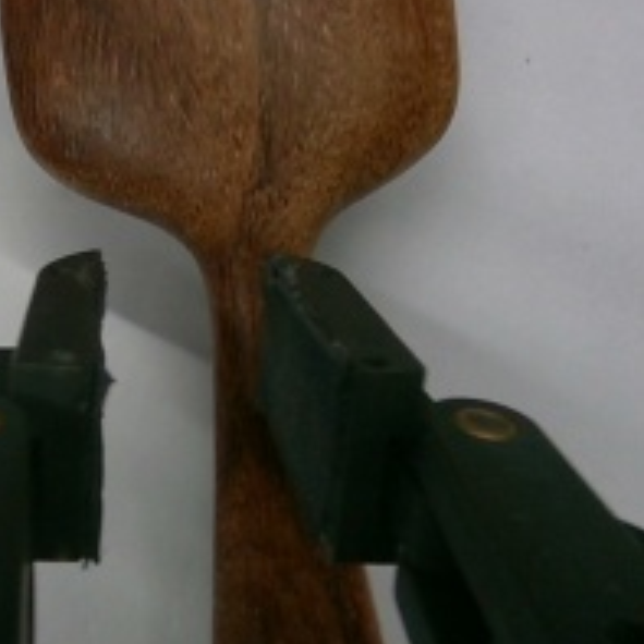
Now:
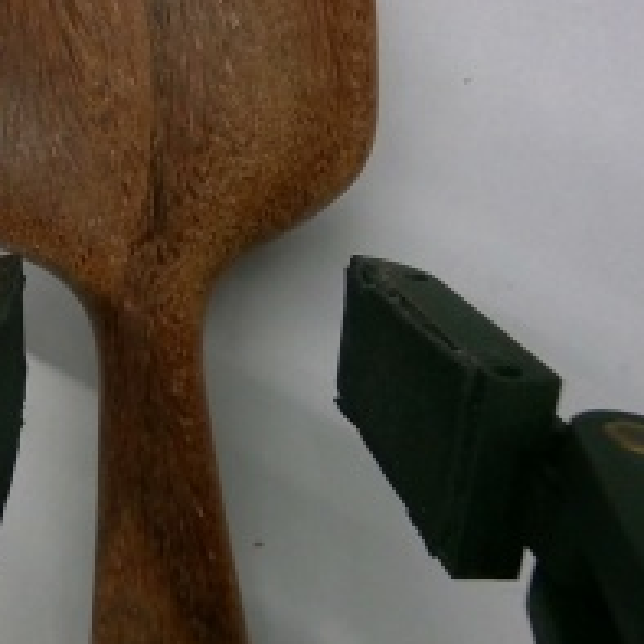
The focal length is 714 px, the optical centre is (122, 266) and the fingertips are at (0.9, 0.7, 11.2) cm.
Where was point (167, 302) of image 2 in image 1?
[278, 248]
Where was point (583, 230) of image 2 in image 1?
out of view
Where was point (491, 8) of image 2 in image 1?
out of view
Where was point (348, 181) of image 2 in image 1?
[437, 135]
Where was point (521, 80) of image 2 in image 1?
[583, 55]
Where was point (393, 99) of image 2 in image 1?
[469, 69]
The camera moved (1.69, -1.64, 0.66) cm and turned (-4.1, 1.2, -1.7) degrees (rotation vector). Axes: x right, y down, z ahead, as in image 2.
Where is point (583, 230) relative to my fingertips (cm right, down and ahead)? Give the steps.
Same point in image 1: out of view, so can't triangulate
Depth ≈ 14.4 cm
Right of the camera = (x - centre x) × depth / focal length = (583 - 122) × 14.4 / 714 = 9.3 cm
Down from the camera = (y - centre y) × depth / focal length = (230 - 266) × 14.4 / 714 = -0.7 cm
Offset = (right, down, depth) - fingertips = (9.3, -0.7, 14.4) - (0.9, 0.7, 11.2) = (8.4, -1.4, 3.2) cm
Would closing now pinch that exact spot? no
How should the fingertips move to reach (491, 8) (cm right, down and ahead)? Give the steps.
Same point in image 1: out of view, so can't triangulate
Depth ≈ 15.5 cm
Right of the camera = (x - centre x) × depth / focal length = (491 - 122) × 15.5 / 714 = 8.0 cm
Down from the camera = (y - centre y) × depth / focal length = (8 - 266) × 15.5 / 714 = -5.6 cm
Offset = (right, down, depth) - fingertips = (8.0, -5.6, 15.5) - (0.9, 0.7, 11.2) = (7.1, -6.3, 4.3) cm
Would closing now pinch that exact spot? no
